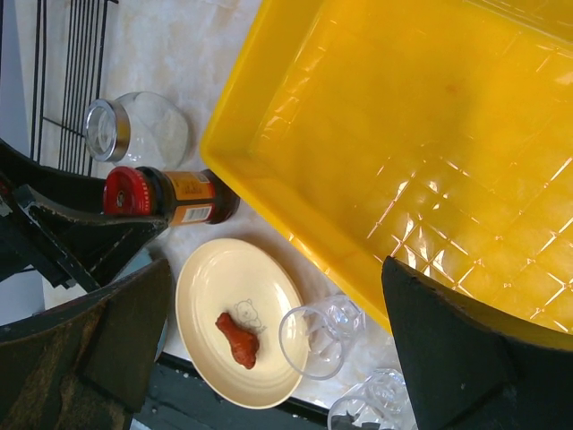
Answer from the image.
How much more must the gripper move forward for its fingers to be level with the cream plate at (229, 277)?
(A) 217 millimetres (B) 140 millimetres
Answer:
(B) 140 millimetres
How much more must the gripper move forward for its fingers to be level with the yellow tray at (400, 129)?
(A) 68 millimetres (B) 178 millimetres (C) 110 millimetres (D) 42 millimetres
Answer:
(B) 178 millimetres
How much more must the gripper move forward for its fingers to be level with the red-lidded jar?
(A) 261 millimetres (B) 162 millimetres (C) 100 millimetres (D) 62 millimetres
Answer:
(B) 162 millimetres
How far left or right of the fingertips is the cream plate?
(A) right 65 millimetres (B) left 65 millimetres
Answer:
(B) left 65 millimetres
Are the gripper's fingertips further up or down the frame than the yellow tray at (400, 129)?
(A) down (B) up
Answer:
(A) down
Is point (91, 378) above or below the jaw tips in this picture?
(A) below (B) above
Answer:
(A) below
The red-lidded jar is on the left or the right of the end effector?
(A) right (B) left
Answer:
(B) left
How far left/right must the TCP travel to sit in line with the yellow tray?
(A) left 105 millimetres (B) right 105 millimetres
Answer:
(B) right 105 millimetres
